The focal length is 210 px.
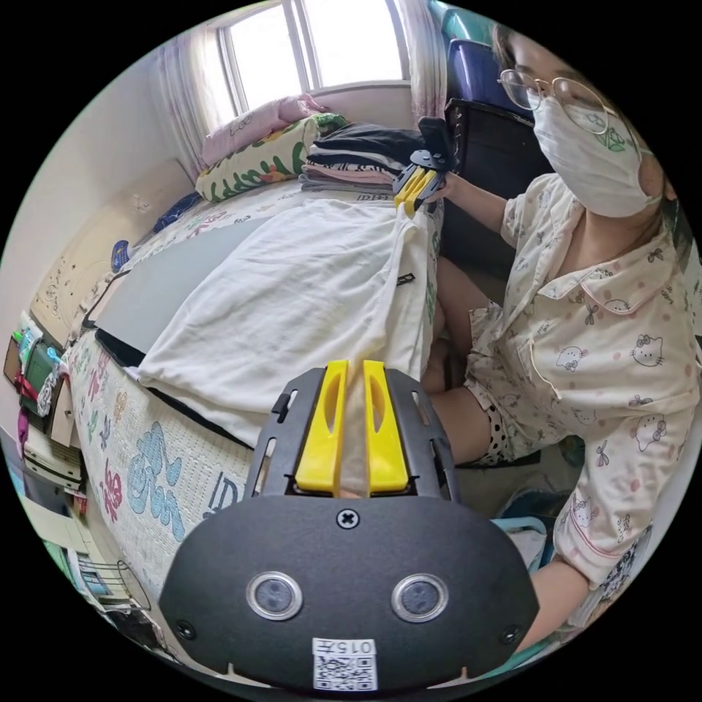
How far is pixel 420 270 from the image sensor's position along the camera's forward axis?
388 mm

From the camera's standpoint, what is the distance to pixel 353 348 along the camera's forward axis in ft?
1.035

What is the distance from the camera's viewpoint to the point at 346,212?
57.3cm

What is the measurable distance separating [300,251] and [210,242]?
0.532 m

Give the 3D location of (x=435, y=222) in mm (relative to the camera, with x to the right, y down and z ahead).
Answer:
(329, -556, 698)

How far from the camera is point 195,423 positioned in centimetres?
30.1

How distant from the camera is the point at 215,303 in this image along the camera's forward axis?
40.9 centimetres

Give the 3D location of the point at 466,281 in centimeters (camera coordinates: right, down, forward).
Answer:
(51.1, -35.6, 82.9)

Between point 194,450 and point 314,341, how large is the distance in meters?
0.296

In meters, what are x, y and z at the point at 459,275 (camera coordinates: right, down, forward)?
(0.478, -0.381, 0.827)

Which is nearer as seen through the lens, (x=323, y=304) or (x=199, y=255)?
(x=323, y=304)

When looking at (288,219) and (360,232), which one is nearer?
(360,232)

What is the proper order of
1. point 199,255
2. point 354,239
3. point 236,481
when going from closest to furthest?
1. point 236,481
2. point 354,239
3. point 199,255

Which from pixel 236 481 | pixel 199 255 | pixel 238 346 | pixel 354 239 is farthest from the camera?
pixel 199 255

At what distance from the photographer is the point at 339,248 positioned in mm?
457

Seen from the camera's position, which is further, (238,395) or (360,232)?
(360,232)

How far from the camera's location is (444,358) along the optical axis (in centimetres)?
95.9

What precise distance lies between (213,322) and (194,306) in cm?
13.0

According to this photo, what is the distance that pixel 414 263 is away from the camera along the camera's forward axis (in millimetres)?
399

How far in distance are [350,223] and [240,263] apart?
332 mm

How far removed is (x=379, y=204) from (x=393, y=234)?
24.8cm

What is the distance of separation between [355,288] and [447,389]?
0.708 m

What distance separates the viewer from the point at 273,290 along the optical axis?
1.313 ft
